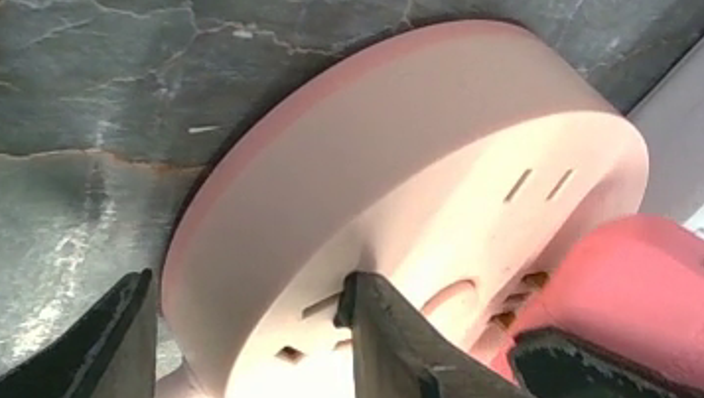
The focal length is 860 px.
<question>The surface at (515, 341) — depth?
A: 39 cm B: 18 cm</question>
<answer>B</answer>
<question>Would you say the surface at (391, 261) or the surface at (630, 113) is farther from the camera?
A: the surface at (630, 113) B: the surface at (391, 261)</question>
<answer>A</answer>
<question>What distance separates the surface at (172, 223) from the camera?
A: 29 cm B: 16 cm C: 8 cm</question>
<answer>B</answer>
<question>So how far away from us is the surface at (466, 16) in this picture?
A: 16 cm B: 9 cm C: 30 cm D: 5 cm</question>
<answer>A</answer>
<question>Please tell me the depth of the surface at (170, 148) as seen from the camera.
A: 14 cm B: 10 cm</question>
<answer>A</answer>
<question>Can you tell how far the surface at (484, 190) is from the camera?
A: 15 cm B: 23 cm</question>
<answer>A</answer>
